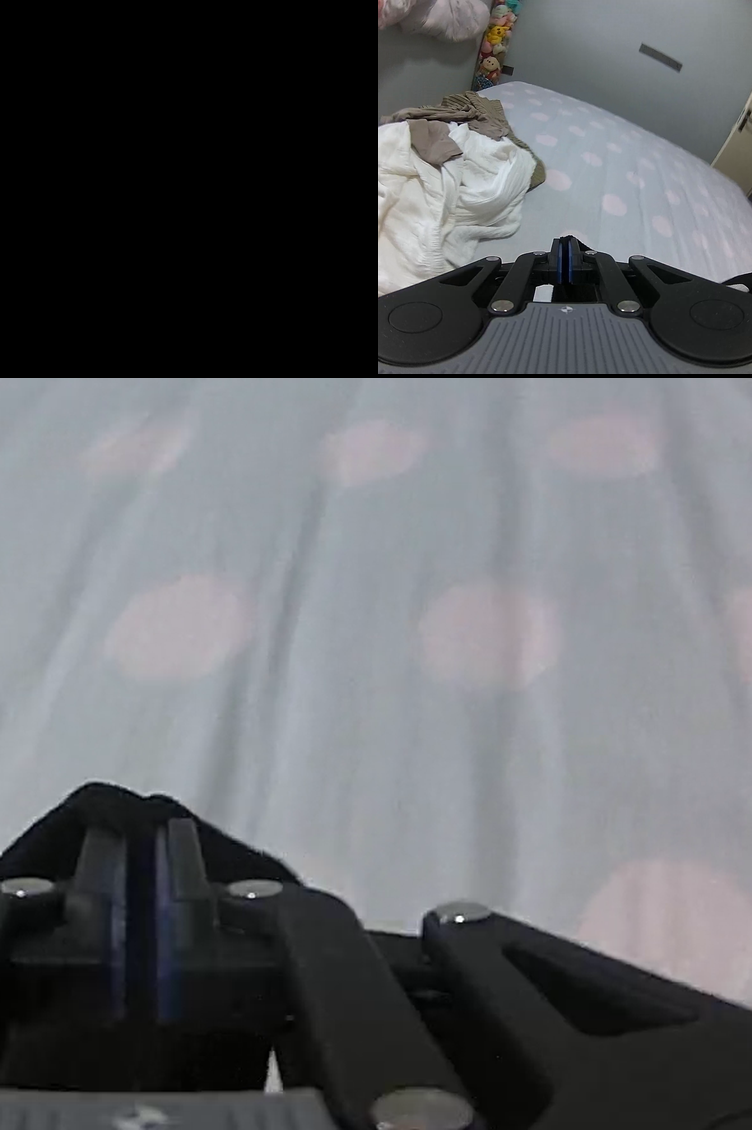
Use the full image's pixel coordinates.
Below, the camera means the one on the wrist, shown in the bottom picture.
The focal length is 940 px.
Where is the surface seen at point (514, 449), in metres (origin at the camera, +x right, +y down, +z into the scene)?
(0.084, -0.170, 0.533)

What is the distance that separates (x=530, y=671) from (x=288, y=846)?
0.133 metres

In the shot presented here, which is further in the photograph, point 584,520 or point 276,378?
point 276,378

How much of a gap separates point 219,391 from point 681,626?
0.347 metres

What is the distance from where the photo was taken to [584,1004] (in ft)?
0.280

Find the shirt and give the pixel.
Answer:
(118, 803)

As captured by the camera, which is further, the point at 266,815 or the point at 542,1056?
the point at 266,815

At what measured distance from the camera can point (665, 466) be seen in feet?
1.688

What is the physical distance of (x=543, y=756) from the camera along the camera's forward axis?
382 mm

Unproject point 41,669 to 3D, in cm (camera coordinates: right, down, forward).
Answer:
(-15.4, -3.8, 42.5)

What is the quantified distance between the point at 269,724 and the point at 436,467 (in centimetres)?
20.7

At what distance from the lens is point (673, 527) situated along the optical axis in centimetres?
47.7

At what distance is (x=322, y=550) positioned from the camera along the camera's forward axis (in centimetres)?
47.7

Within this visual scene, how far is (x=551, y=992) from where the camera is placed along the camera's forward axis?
0.089 m

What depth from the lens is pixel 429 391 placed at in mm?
583

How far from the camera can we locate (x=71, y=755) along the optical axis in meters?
0.389

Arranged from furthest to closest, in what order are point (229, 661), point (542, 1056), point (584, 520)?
1. point (584, 520)
2. point (229, 661)
3. point (542, 1056)

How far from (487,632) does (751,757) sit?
0.133m
